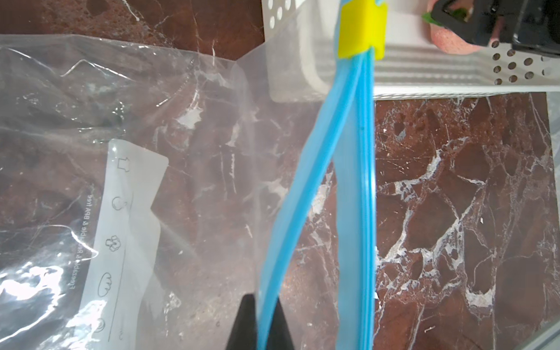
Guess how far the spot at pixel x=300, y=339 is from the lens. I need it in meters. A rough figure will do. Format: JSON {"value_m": 0.27}
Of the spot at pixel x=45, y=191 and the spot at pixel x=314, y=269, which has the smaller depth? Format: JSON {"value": "spot at pixel x=45, y=191"}
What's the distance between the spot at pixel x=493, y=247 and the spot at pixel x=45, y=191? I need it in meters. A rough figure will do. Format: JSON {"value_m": 0.51}
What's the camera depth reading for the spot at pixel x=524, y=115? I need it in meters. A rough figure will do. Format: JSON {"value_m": 0.44}
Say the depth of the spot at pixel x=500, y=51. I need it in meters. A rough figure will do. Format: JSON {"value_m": 0.36}
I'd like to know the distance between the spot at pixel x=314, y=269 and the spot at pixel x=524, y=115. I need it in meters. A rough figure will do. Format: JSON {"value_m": 0.41}
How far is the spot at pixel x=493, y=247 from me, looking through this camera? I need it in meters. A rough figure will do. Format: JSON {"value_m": 0.40}
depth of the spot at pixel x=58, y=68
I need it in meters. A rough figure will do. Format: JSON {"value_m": 0.17}
